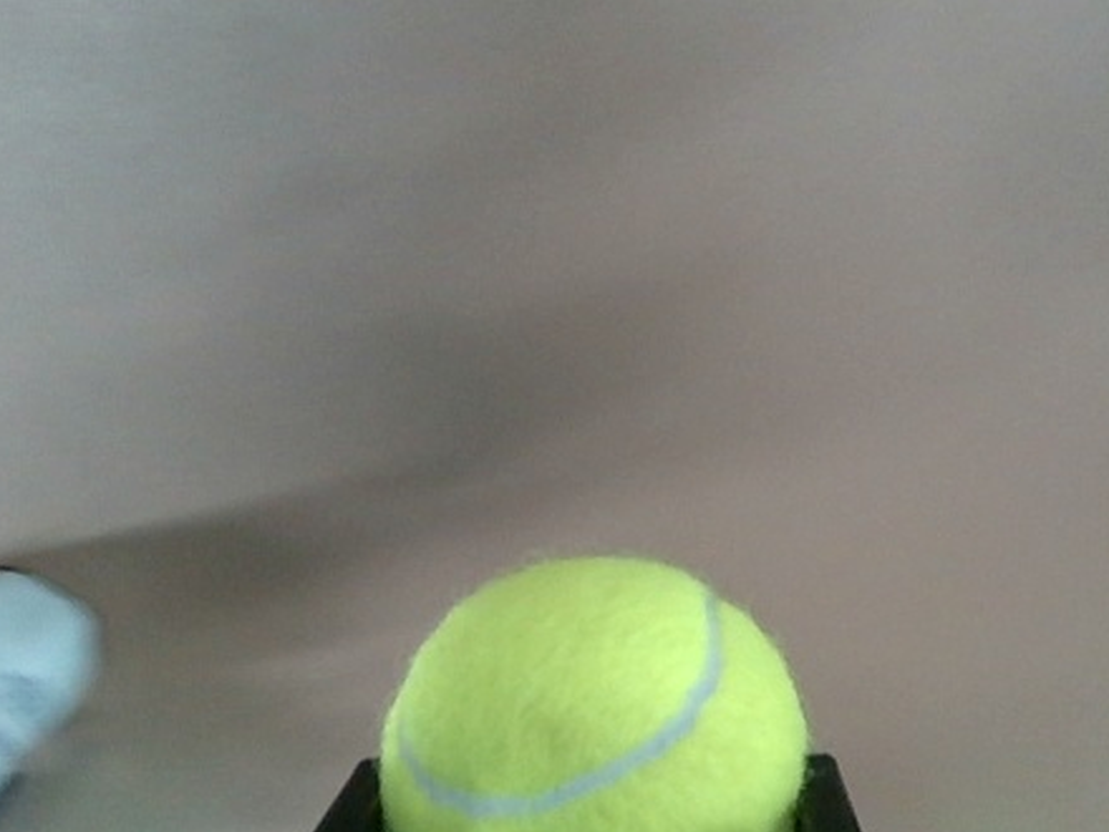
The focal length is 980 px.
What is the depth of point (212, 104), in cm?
29.4
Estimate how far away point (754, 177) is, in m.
0.300
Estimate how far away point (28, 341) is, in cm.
34.7
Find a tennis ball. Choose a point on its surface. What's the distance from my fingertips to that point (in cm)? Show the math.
Where the fingertips would meet: pixel (596, 795), depth ≈ 16.4 cm
Tennis ball: pixel (596, 732), depth ≈ 12.1 cm
Ahead = object depth − fingertip depth = 12.1 − 16.4 = -4.3 cm
Right of the fingertips ≈ 0.3 cm
Down from the fingertips ≈ -2.3 cm
Distance = √(ahead² + right² + down²) = √((-4.3)² + 0.3² + (-2.3)²) = 4.9 cm
